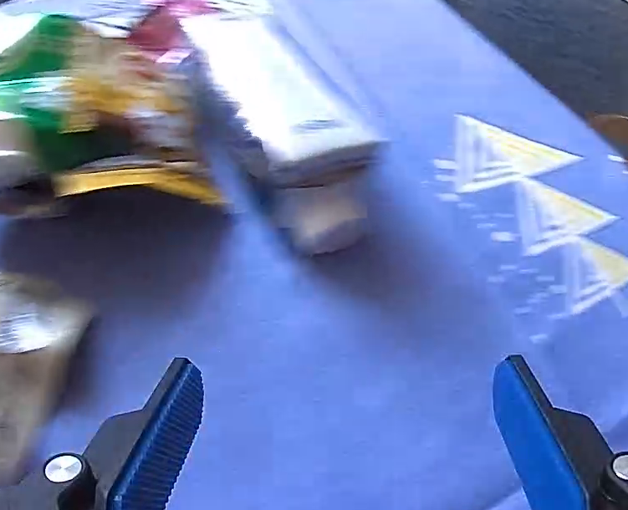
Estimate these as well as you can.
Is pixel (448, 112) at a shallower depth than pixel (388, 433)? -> no
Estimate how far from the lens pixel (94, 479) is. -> 75 mm
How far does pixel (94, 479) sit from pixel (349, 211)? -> 167 mm
